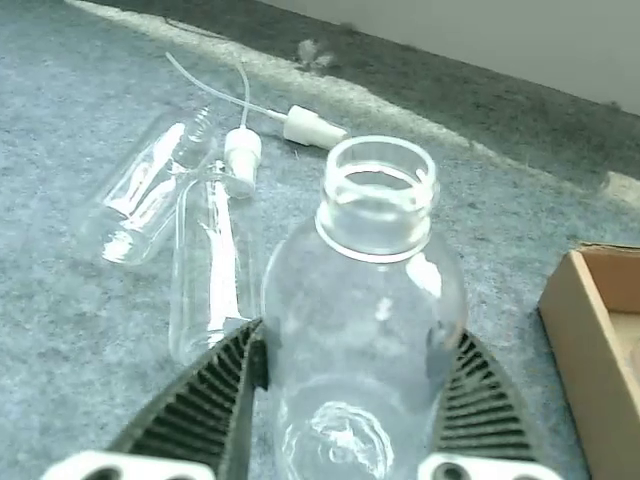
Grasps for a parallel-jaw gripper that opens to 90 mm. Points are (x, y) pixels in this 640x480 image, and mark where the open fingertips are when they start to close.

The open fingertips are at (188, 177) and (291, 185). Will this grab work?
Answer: Yes

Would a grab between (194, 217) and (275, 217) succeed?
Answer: No

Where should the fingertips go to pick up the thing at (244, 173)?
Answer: [[205, 168], [278, 171]]

